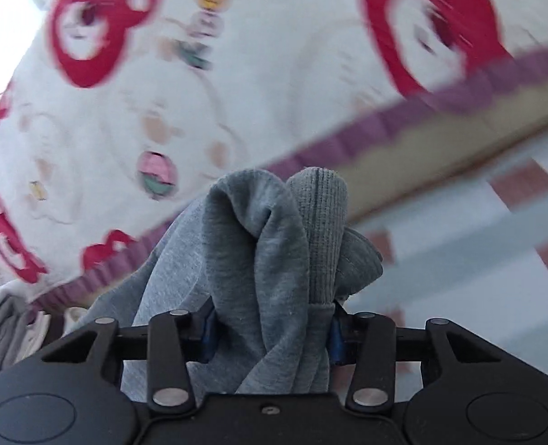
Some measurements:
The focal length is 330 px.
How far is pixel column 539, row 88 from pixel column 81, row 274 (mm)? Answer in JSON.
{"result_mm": 843}
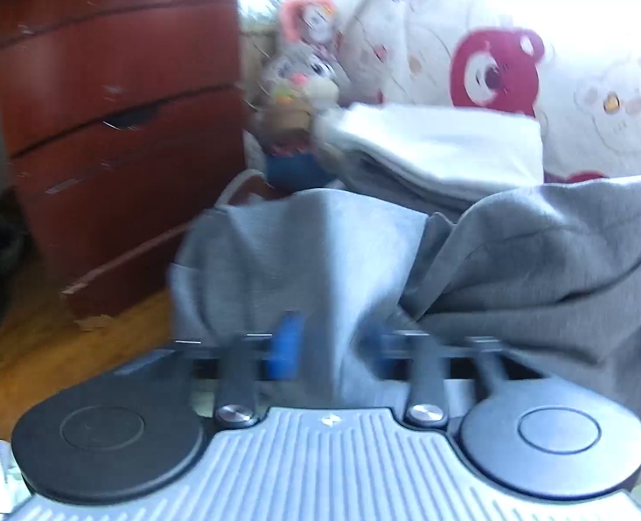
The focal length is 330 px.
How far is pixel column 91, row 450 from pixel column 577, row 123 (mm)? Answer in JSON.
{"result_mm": 737}
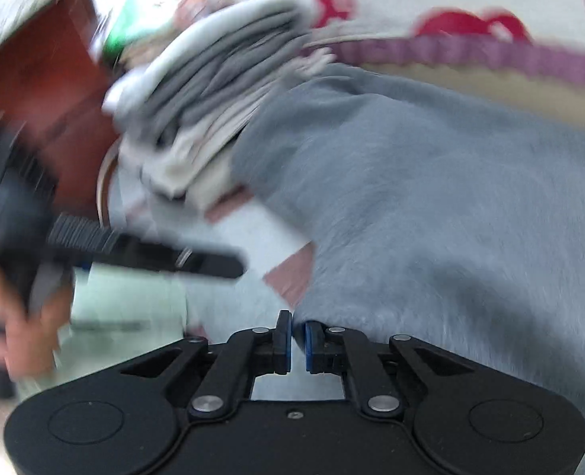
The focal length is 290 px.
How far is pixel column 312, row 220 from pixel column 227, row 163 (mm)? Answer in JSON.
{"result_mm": 170}
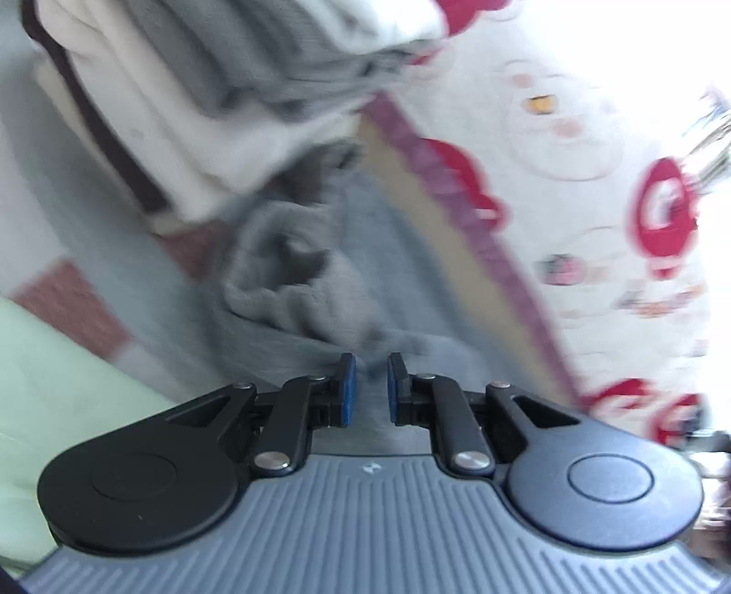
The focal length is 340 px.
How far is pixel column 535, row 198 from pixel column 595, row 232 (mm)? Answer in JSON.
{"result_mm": 122}
